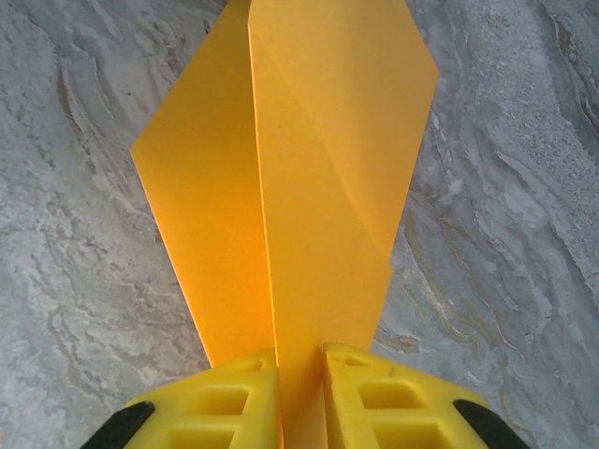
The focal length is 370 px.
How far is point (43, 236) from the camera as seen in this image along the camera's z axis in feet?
0.351

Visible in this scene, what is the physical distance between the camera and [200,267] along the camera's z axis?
11.4 centimetres

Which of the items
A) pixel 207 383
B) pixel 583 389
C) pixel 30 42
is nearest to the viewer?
pixel 207 383

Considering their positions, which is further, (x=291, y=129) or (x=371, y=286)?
(x=371, y=286)

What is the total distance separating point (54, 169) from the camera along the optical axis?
0.113 meters

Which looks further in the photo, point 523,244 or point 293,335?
point 523,244

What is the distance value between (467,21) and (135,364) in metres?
0.217

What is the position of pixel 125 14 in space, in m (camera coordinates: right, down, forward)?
(-0.065, -0.078, 0.135)

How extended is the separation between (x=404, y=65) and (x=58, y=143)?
0.133 m

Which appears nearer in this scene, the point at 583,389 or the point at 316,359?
the point at 316,359

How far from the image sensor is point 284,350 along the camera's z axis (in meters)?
0.085

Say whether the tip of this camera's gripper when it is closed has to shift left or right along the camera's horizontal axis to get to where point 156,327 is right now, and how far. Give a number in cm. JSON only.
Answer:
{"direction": "left", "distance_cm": 4.4}

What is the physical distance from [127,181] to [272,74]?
59 mm

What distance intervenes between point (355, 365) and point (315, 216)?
0.136 ft

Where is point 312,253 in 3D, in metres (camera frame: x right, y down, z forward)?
(0.003, 0.008, 0.100)

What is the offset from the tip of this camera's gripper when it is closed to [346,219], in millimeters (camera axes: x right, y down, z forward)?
(13, -37, 22)

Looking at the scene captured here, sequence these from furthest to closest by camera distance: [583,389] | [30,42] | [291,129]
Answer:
1. [583,389]
2. [30,42]
3. [291,129]

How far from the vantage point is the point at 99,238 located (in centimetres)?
11.1

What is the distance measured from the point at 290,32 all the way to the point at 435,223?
0.091 m

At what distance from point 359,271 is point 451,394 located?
55 mm

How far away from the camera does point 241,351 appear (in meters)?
0.110

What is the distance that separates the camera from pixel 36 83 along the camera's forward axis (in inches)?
4.67

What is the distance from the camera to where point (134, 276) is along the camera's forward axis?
0.111 metres

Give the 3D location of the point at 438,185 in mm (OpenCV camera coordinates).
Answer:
(58, -17, 154)

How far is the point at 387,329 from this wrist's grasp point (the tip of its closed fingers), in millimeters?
47

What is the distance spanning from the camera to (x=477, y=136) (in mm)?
169

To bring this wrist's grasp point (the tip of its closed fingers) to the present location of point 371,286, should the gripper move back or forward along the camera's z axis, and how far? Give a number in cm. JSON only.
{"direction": "forward", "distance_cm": 3.0}
